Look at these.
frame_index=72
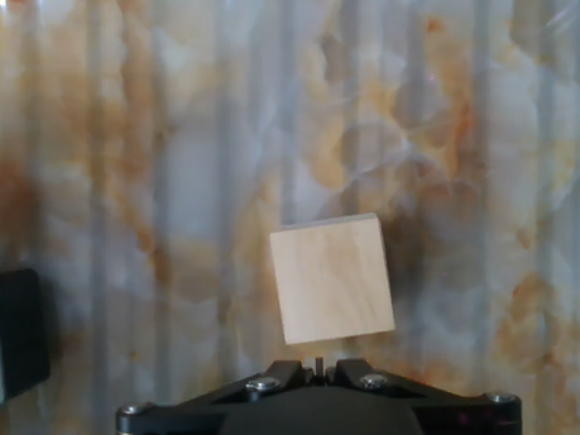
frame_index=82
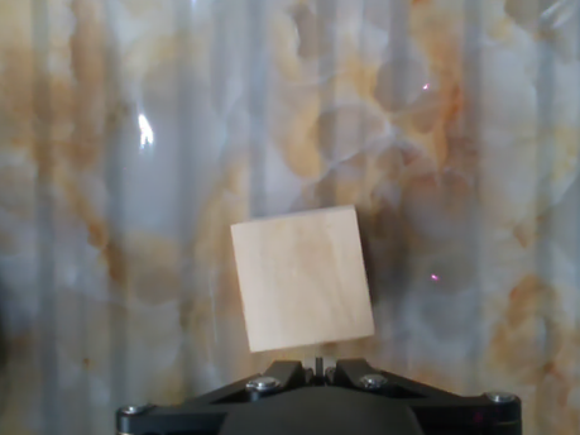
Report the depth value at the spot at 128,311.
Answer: approx. 33.2 centimetres
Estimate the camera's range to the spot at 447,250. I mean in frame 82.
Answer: approx. 31.5 centimetres
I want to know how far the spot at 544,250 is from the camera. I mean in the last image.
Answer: approx. 31.0 centimetres
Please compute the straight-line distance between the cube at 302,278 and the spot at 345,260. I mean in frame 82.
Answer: approx. 2.1 centimetres
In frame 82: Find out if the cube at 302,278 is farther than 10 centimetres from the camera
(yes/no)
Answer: yes
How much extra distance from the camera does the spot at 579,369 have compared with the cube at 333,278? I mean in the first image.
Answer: approx. 4.9 centimetres
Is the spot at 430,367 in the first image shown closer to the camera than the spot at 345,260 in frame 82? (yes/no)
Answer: no
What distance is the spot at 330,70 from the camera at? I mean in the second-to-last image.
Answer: approx. 35.2 centimetres
